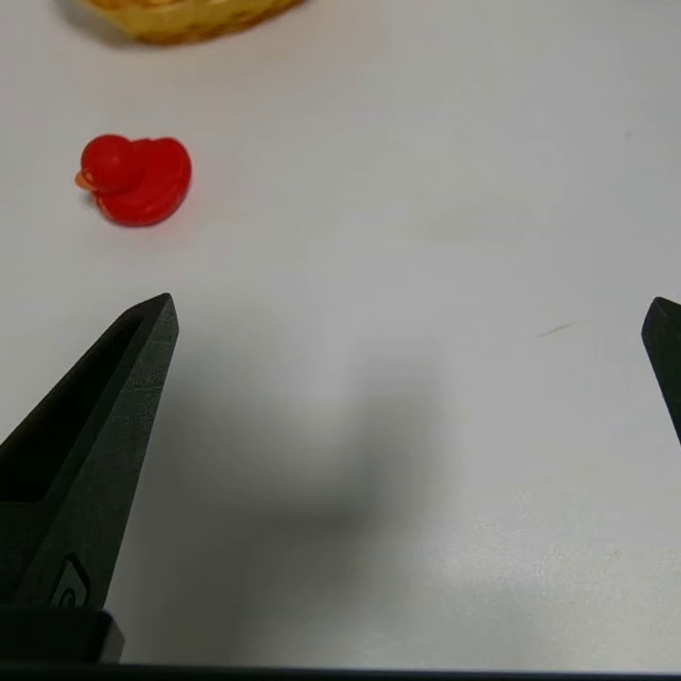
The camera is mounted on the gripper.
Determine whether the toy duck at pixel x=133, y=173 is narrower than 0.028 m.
no
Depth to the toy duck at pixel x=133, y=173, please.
28 cm
